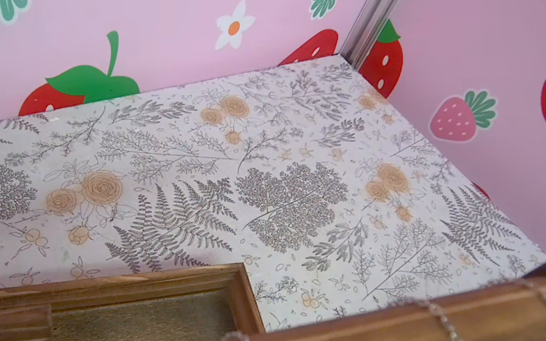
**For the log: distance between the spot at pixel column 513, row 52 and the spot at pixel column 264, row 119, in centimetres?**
They're about 33 cm apart.

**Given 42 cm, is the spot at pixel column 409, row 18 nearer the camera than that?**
nope

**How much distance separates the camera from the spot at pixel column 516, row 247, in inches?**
Somewhere near 21 in.

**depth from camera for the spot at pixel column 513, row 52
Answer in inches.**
The spot at pixel column 513, row 52 sits about 23 in away.

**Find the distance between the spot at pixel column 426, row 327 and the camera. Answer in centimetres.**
Roughly 8 cm from the viewpoint.

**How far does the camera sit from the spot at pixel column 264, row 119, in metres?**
Approximately 0.52 m.

